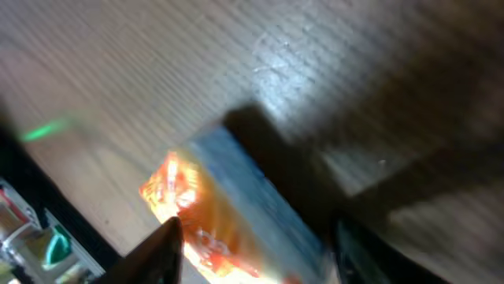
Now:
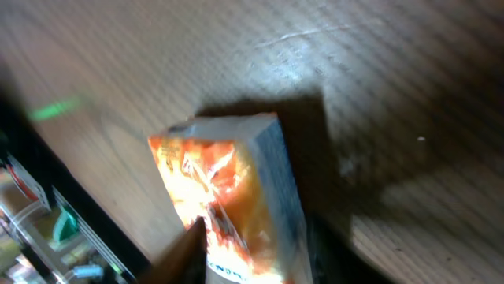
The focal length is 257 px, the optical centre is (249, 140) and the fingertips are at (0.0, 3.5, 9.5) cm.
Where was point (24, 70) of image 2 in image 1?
[13, 94]
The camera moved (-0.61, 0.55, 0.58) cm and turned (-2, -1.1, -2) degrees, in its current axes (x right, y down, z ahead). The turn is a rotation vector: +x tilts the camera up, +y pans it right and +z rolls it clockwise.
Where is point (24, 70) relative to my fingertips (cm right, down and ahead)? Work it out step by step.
Match in image 1: (13, 94)
Lens distortion: small
With the camera's turn undone = (13, 94) rotated by (2, 1.1, 2) degrees = (22, 77)
Shift in y = 77 − 70 = 7 px, too small to triangulate
Depth by eye ≈ 22.1 cm
Right of the camera ≈ -19.6 cm
Down from the camera ≈ -6.1 cm
Offset = (right, down, depth) − fingertips = (-19.6, -6.1, 22.1) − (0.0, 3.5, 9.5) = (-19.6, -9.6, 12.6) cm
Between the fingers? no
